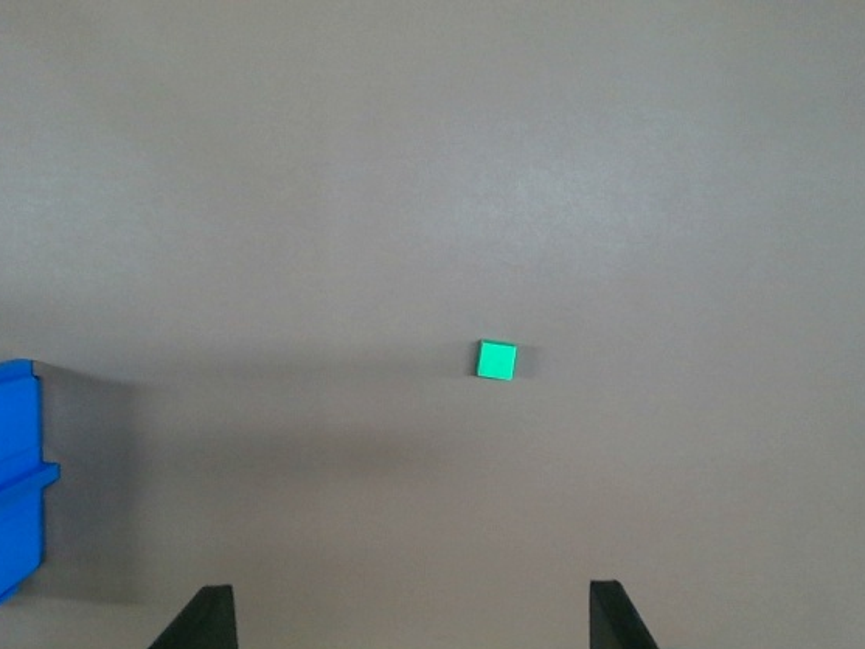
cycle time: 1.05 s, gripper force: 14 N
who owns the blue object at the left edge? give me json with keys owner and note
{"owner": null, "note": "can't tell who owns it from a photo"}

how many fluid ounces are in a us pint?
16 fluid ounces

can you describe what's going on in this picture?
a small green cube sits on a plain greyish surface, with part of a blue plastic-looking object poking in at the left edge. two dark gripper fingers show at the bottom, and they aren't holding anything.

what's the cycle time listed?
the cycle time is 1.05 s.

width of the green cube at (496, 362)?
0.039 m

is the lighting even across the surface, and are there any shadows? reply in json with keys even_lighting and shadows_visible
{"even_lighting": false, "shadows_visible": true}

